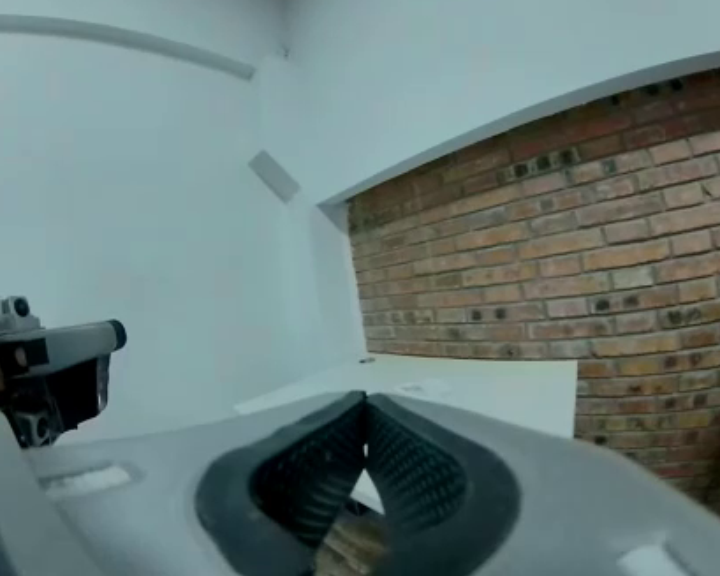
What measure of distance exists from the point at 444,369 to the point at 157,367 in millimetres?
937

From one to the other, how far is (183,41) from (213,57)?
0.157 meters

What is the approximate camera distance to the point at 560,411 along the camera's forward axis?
43.4cm

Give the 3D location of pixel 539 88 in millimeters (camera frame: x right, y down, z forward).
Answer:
(447, -482, 476)

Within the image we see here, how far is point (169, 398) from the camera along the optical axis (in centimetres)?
75.9

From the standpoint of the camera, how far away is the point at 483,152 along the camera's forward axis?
0.737 meters

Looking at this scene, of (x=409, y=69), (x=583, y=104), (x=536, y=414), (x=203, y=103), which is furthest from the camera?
(x=203, y=103)

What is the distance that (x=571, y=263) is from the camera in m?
0.615

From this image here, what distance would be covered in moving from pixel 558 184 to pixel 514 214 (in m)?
0.153

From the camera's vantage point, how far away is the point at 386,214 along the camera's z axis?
102.5 centimetres

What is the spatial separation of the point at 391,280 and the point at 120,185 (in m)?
1.060

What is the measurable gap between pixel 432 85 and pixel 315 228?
0.680 metres

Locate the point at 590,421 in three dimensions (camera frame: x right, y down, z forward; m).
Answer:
(0.669, 0.406, 0.597)

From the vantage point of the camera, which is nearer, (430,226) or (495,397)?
(495,397)

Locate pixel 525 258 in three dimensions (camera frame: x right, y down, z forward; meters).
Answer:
(0.484, -0.081, 0.701)

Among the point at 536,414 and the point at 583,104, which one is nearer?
the point at 536,414

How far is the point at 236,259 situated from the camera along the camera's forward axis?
3.159ft

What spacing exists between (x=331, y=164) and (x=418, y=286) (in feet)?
1.914

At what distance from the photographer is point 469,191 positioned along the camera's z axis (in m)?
0.789

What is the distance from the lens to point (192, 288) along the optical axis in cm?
85.0

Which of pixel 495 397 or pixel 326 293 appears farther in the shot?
pixel 326 293

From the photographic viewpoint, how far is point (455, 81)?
61.6cm

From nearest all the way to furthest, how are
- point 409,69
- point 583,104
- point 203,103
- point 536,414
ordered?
point 536,414
point 583,104
point 409,69
point 203,103
